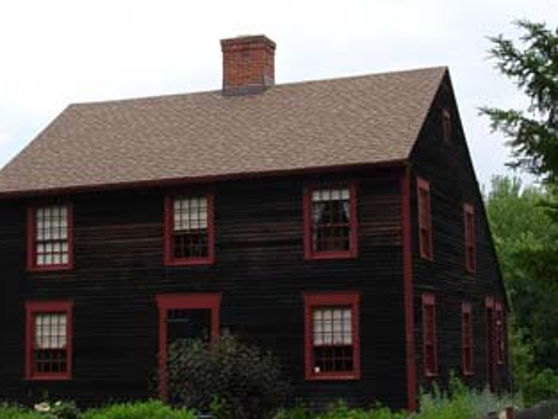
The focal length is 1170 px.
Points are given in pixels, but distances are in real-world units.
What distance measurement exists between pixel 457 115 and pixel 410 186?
659 cm

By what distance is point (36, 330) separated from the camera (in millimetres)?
29643

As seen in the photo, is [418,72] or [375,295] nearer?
[375,295]

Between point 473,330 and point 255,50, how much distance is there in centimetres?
984

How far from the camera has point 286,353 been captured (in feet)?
88.6

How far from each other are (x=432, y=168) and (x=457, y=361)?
5.26m

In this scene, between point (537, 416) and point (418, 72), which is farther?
point (418, 72)

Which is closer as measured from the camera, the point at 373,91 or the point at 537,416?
the point at 537,416

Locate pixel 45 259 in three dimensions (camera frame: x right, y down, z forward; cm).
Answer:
(-598, 128, 2989)

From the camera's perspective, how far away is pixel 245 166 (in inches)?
1097

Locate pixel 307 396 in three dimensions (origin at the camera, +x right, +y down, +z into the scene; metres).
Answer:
(0.65, 4.25, 26.60)

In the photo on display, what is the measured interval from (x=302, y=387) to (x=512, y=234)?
34299 mm

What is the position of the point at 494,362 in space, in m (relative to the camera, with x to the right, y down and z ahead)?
(6.41, 4.55, 34.80)

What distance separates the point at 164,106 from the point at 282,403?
10.4 meters

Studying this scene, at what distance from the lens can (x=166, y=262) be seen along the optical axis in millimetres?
28432

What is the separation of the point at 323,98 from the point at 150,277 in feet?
21.8

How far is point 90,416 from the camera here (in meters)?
19.1

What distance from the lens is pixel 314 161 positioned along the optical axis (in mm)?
27059

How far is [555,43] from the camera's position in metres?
13.8

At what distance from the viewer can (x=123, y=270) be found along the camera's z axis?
28.9 m

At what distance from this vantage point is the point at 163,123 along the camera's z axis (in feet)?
104
